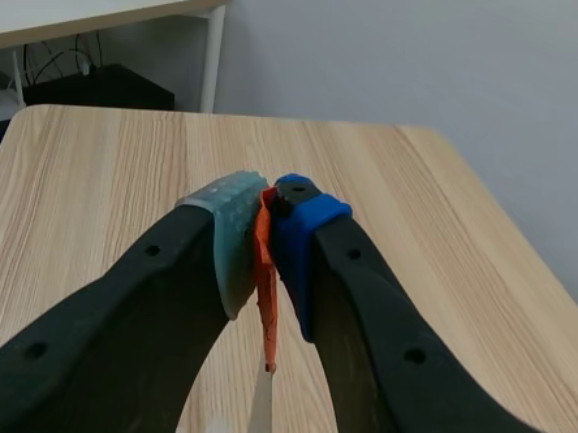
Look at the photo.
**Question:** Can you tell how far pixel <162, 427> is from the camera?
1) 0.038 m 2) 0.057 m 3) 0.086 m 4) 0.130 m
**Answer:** 3) 0.086 m

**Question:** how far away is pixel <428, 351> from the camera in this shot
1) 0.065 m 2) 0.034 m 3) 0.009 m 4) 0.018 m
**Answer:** 1) 0.065 m

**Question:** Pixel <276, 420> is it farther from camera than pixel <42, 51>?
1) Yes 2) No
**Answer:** 2) No

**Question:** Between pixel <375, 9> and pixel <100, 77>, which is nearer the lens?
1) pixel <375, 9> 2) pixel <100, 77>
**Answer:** 1) pixel <375, 9>

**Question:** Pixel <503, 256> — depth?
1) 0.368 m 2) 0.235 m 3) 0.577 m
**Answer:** 3) 0.577 m

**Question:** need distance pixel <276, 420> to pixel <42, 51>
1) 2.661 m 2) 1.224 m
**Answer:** 2) 1.224 m

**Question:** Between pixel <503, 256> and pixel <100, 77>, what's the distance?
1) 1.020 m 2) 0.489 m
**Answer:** 1) 1.020 m

